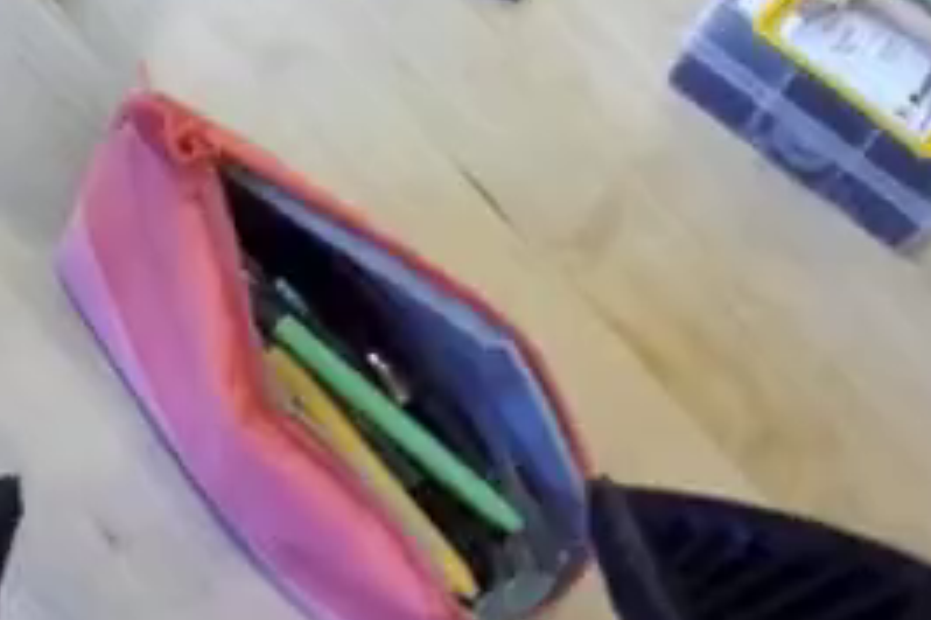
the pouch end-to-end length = 22.6 centimetres.
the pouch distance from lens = 42.6 centimetres.
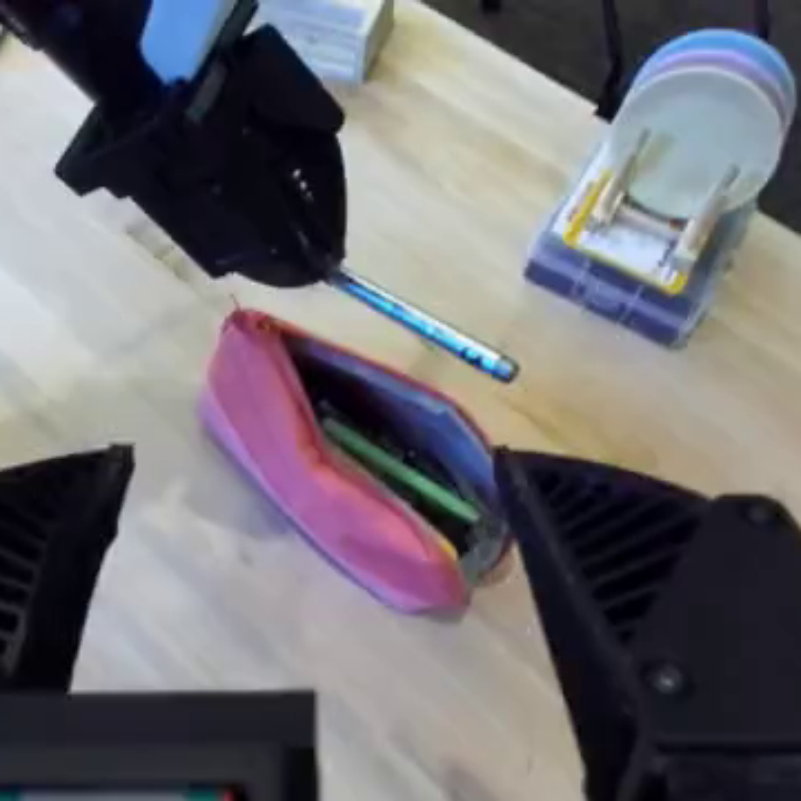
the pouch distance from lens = 44.6 centimetres.
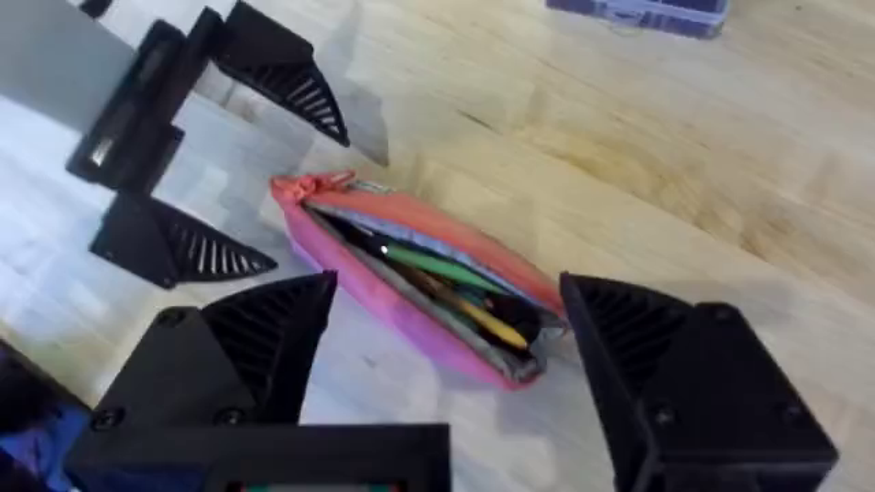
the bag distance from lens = 32.0 centimetres.
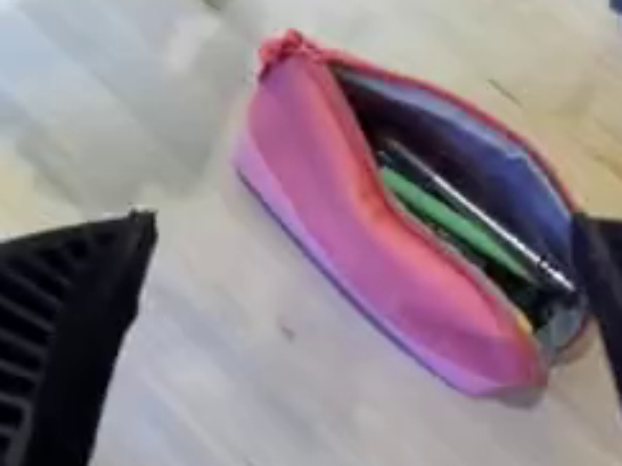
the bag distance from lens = 49.2 centimetres.
